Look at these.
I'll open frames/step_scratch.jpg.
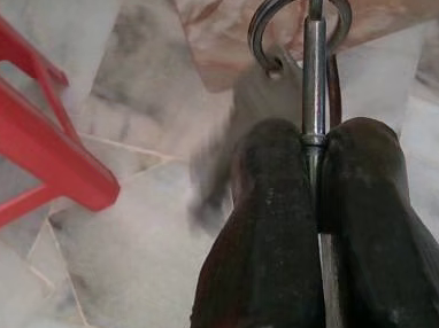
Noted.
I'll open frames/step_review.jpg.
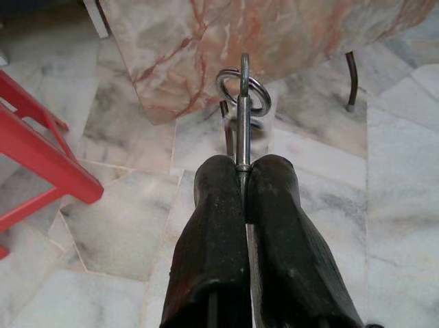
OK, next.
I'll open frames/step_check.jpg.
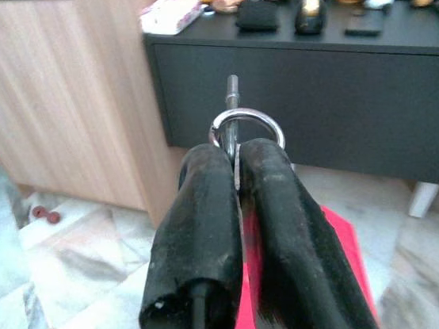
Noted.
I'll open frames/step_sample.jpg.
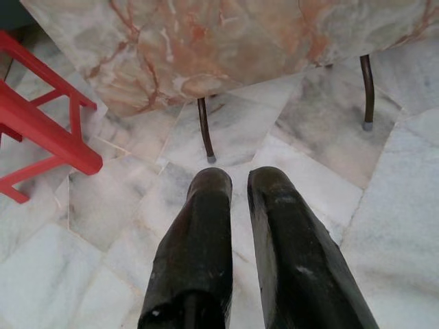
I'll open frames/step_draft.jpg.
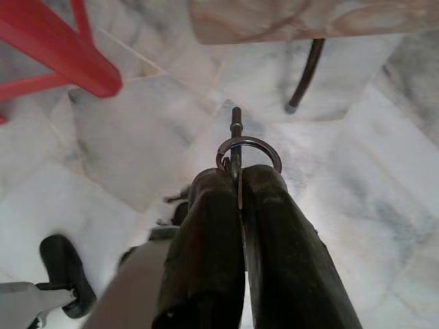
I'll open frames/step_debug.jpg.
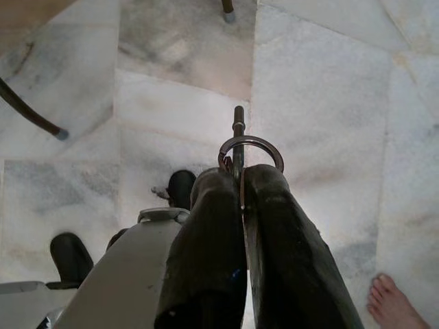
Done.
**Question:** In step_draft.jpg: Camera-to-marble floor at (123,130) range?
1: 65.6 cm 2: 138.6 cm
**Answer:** 1

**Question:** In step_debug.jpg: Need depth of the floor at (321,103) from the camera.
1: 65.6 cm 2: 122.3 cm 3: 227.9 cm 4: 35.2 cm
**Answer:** 1

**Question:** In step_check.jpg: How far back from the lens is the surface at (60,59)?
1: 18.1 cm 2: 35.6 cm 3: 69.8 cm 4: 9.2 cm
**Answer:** 3

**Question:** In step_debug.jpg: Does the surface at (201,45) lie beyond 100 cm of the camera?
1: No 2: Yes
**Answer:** 1

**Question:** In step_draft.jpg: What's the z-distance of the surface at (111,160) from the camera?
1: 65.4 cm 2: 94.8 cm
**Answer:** 1

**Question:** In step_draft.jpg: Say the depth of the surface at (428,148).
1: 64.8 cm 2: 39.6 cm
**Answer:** 1

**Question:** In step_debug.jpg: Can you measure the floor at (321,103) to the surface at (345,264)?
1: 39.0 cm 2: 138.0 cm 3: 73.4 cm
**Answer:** 1

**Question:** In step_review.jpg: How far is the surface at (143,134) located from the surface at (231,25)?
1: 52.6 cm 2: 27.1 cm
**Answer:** 1

